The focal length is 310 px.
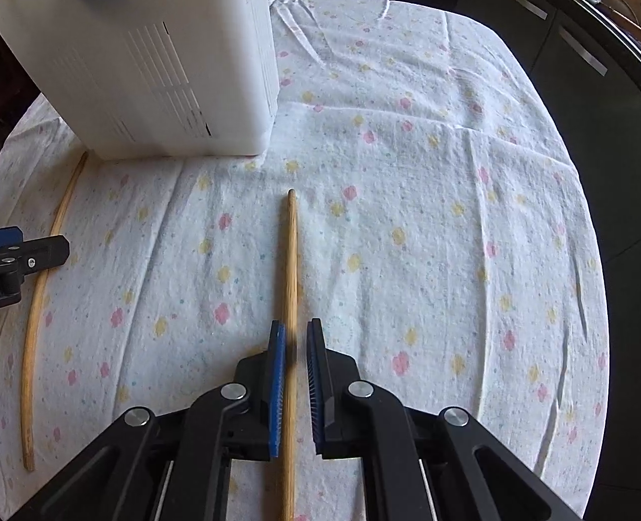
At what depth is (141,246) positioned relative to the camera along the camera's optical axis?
15.3 centimetres

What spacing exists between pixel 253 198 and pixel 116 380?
124 millimetres

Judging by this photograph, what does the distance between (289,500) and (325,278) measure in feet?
0.35

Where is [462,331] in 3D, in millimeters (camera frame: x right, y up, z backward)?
(69, -34, -137)

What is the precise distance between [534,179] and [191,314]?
229 mm

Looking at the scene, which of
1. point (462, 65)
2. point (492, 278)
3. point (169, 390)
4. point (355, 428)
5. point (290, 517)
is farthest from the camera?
point (462, 65)

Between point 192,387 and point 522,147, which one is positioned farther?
point 522,147

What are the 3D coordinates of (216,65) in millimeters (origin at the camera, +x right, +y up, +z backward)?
(-44, 86, -111)

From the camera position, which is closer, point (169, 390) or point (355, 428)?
point (355, 428)

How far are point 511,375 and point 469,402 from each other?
0.03 meters

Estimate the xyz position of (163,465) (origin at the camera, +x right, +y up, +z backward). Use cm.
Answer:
(-3.9, -5.4, -5.9)

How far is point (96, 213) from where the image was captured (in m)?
0.16

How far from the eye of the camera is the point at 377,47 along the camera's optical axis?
22.3 cm

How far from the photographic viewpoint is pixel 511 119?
0.19 m

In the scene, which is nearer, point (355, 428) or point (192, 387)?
point (355, 428)

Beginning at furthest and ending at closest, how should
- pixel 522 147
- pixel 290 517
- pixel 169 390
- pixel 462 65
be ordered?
1. pixel 462 65
2. pixel 522 147
3. pixel 169 390
4. pixel 290 517

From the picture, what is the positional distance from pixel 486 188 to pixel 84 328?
252mm

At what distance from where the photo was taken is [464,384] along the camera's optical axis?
0.13 m

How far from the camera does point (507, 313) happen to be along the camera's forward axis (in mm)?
139

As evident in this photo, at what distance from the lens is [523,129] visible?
0.19 m

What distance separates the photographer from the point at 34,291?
14.1 centimetres

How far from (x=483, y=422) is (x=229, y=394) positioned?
12.0 centimetres

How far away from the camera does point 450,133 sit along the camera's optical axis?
0.18 metres
